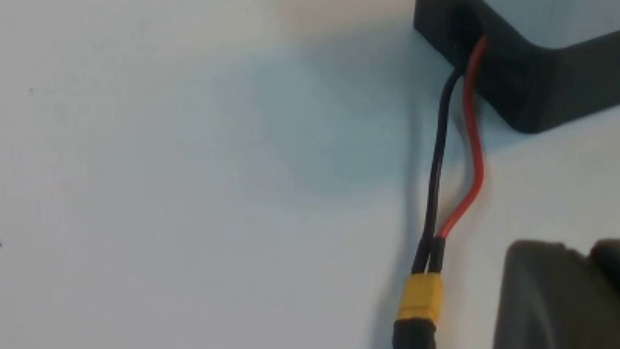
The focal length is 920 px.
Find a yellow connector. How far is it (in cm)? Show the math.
Position in the image: (421, 302)
Opposite edges: (403, 294), (441, 300)
Apparent size = √((441 − 403)² + (300 − 294)²) = 38 px
Physical size ≈ 1.0 cm
Distance from the camera = focal length × physical size ÷ apparent size = 920 × 1.0 ÷ 38 = 24.2 cm
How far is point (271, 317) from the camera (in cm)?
26.1
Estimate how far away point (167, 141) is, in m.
0.32
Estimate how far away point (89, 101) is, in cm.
33.3
